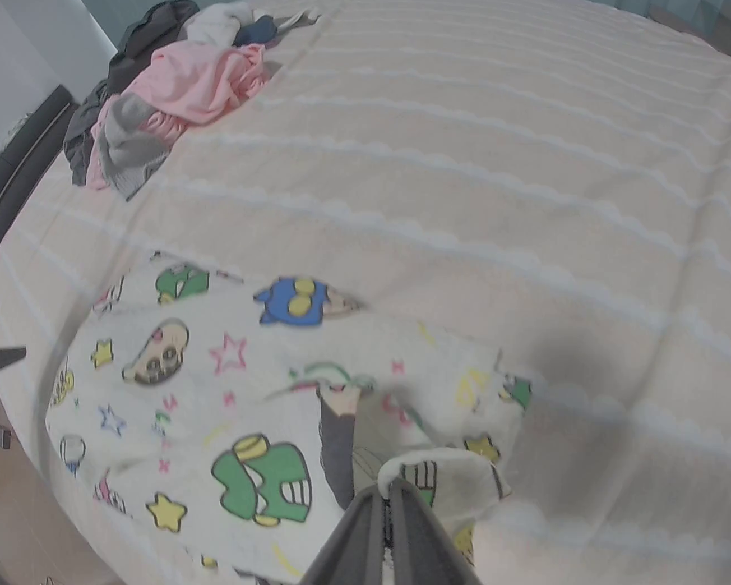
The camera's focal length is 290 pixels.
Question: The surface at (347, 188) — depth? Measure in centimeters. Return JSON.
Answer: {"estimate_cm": 23.9}

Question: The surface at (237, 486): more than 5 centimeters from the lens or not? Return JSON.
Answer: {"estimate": true}

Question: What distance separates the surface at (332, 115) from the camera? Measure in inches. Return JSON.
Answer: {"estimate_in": 11.6}

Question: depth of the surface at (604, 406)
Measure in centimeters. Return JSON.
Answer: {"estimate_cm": 13.6}

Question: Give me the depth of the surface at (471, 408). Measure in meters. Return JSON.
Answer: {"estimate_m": 0.129}

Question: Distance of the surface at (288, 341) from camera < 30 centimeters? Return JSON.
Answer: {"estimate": true}

